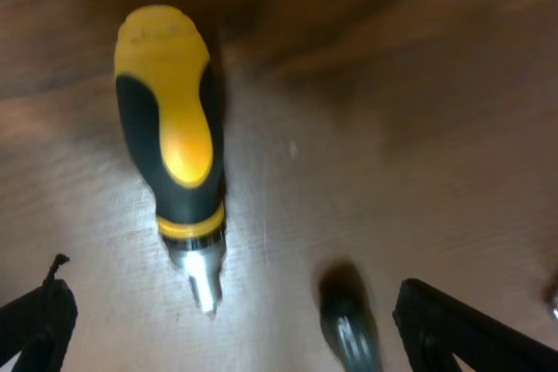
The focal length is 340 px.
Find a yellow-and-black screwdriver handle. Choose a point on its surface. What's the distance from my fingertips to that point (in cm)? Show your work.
Where the fingertips would meet: at (231, 307), depth ≈ 9.5 cm
Yellow-and-black screwdriver handle: at (167, 91), depth ≈ 8.8 cm
Ahead = object depth − fingertip depth = 8.8 − 9.5 = -0.7 cm
Right of the fingertips ≈ -1.7 cm
Down from the fingertips ≈ -5.9 cm
Straight-line distance = √(ahead² + right² + down²) = √((-0.7)² + (-1.7)² + (-5.9)²) = 6.2 cm
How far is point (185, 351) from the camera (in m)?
0.169
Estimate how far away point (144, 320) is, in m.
0.160
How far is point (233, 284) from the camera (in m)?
0.152
